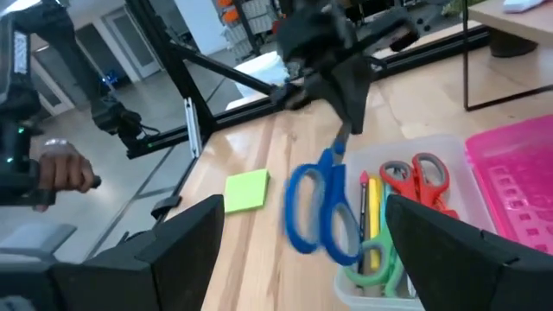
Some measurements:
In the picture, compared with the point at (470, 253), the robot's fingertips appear higher.
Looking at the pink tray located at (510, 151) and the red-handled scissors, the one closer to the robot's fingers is the red-handled scissors.
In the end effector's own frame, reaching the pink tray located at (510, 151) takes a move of 25.9 cm to the right, 5.2 cm down and 20.6 cm forward.
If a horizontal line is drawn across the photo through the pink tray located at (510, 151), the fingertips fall below it.
